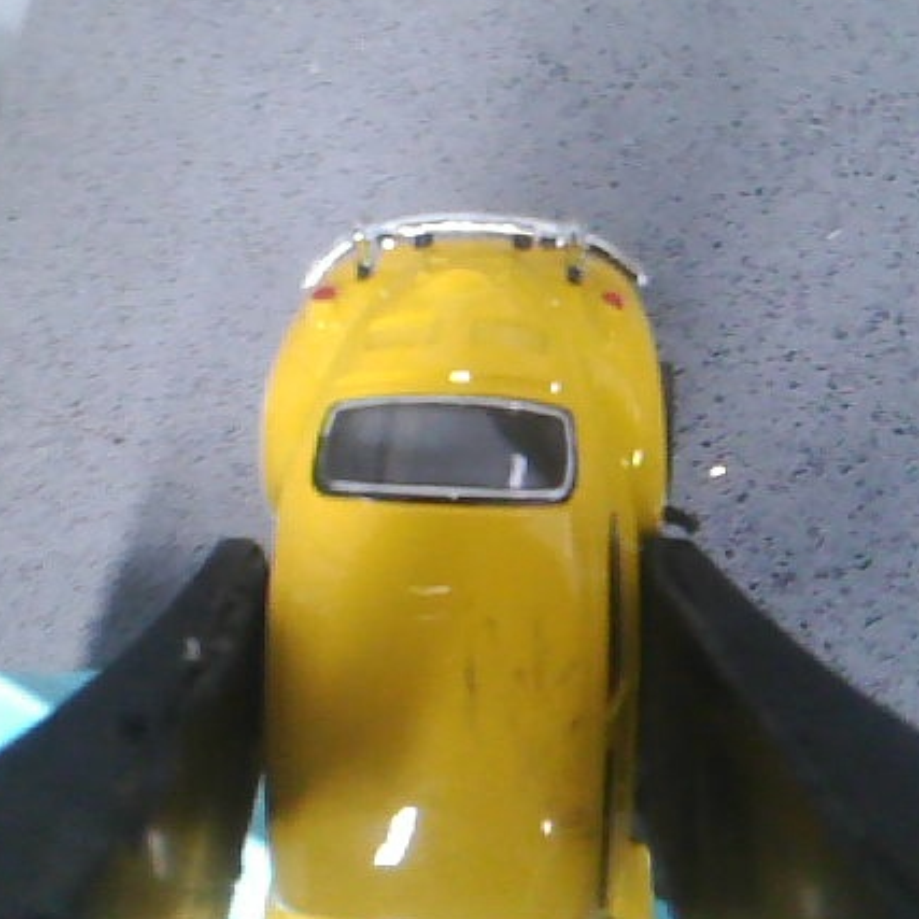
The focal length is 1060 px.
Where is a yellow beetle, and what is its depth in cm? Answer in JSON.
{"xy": [468, 422], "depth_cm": 10.0}
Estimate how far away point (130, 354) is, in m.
0.37
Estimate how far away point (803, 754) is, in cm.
7.0
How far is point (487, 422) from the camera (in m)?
0.10
